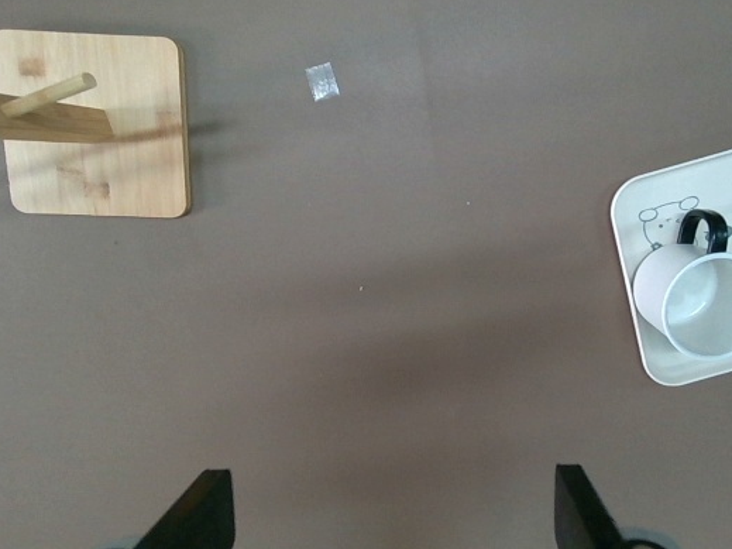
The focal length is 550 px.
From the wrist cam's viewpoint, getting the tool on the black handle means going up.
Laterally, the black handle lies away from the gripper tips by 25.0 cm right.
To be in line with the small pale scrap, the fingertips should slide 8.9 cm left.
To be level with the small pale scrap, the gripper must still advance 34.8 cm.
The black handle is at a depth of 46.3 cm.
